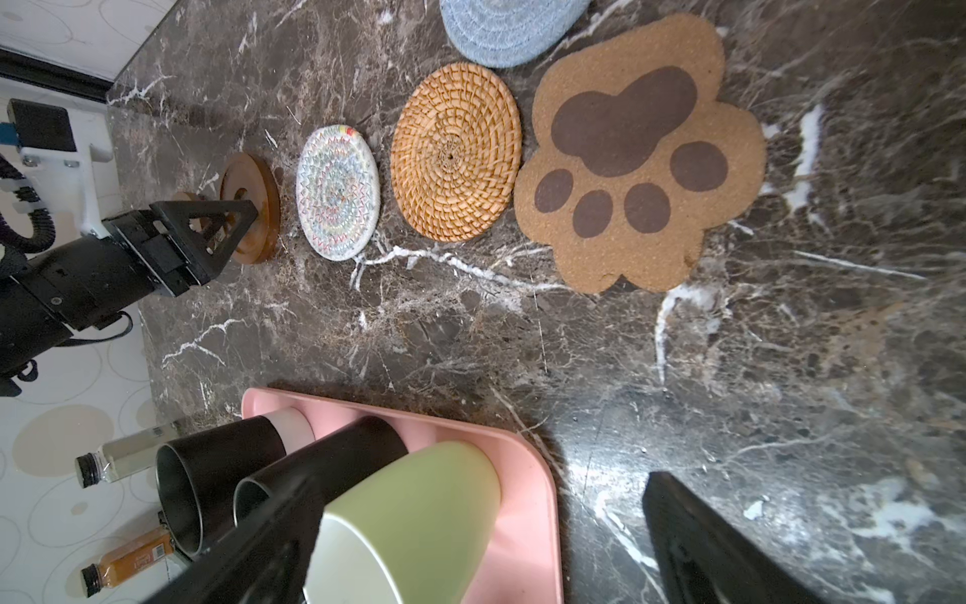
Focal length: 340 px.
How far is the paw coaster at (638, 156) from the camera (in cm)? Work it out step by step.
Actual size ≈ 12.2 cm
Opposite edges: (583, 50), (686, 278)
Apparent size = √((686 − 583)² + (278 − 50)²) = 250 px
Distance from the camera = focal length × actual size ÷ apparent size = 340 × 12.2 ÷ 250 = 16.6 cm
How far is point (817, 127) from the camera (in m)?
0.139
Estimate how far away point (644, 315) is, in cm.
18.1
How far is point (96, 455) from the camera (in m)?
0.484
